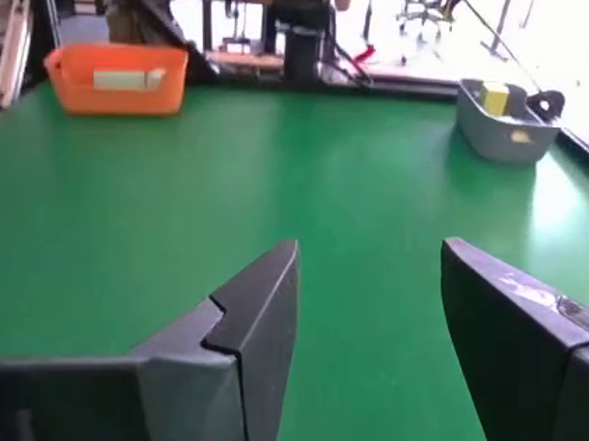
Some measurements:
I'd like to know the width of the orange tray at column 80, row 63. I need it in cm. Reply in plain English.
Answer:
To fit around the orange tray at column 80, row 63, the fingers should spread 15.1 centimeters.
